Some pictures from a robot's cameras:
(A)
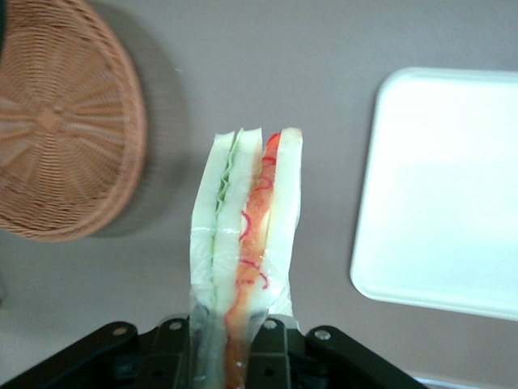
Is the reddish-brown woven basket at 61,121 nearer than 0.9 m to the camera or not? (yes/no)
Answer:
yes
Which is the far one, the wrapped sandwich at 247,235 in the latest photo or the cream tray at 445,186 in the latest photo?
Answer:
cream tray
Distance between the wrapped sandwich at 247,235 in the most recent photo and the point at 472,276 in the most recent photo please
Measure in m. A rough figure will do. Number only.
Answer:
0.36
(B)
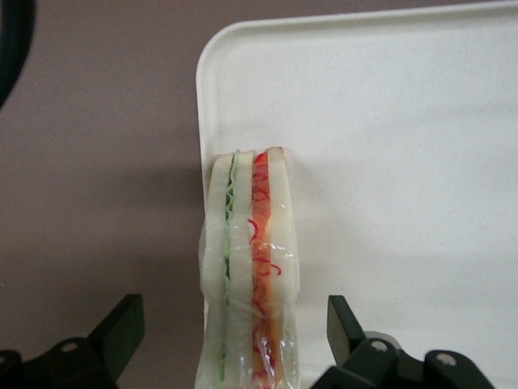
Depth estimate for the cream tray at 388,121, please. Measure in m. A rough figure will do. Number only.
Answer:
0.20
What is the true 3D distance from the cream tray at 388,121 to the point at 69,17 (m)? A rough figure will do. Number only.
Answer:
0.23
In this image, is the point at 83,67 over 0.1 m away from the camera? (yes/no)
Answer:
yes
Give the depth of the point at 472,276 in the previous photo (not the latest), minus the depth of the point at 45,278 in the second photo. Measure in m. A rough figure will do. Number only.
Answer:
0.10
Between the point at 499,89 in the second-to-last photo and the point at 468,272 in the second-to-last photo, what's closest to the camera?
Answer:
point at 499,89 in the second-to-last photo
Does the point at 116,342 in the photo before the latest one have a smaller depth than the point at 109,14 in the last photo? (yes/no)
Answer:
yes
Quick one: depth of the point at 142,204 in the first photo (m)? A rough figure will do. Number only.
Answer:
0.41
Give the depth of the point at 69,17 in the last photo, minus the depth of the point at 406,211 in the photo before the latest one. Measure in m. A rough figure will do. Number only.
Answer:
-0.14
